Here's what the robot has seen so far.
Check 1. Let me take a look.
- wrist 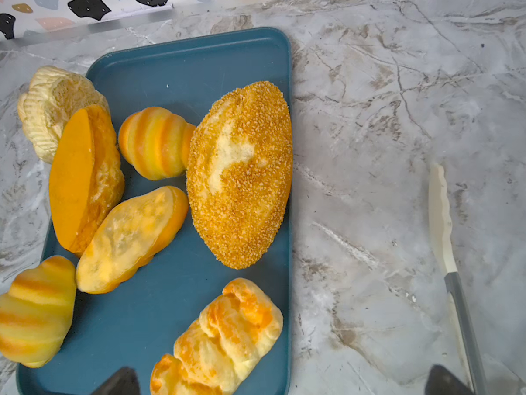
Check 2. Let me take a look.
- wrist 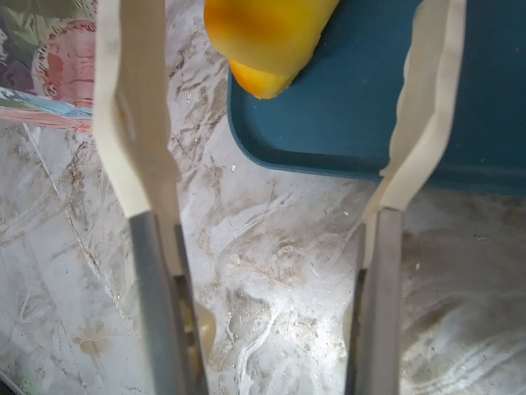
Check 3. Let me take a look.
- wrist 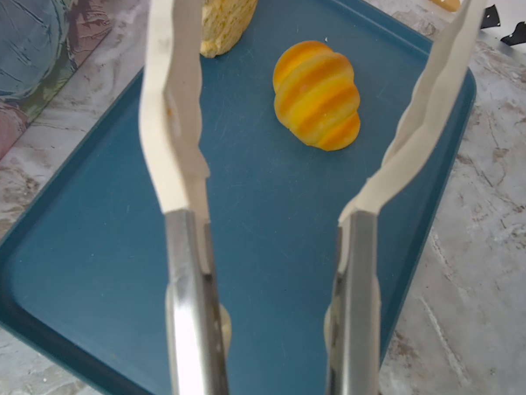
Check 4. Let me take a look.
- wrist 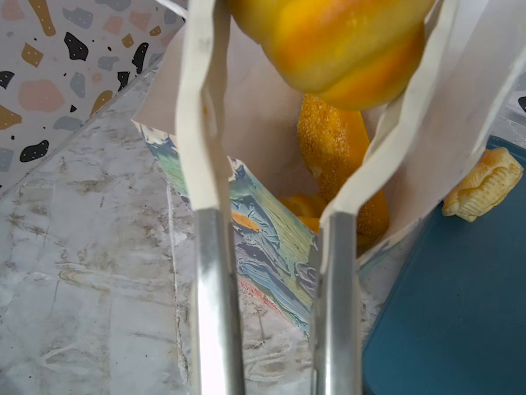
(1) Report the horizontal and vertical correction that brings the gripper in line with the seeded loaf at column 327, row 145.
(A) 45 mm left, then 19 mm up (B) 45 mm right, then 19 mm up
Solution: (B)
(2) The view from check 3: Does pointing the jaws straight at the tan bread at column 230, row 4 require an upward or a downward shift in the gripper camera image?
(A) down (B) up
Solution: (B)
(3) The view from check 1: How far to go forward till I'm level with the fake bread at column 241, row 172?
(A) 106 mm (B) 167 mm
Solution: (B)
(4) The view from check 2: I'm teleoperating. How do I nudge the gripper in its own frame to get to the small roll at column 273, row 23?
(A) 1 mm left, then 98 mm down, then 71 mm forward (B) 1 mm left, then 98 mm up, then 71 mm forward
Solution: (B)
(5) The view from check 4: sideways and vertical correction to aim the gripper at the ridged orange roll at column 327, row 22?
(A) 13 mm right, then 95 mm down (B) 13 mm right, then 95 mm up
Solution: (B)
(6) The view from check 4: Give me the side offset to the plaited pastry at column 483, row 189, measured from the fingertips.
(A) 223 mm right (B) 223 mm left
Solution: (A)
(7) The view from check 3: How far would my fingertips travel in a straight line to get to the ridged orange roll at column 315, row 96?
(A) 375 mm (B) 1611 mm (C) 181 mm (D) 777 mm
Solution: (C)
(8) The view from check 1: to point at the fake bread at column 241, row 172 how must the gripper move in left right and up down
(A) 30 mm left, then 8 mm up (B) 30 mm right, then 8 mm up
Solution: (A)
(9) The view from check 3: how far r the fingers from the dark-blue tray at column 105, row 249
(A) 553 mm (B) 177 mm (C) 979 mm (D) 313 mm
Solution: (B)
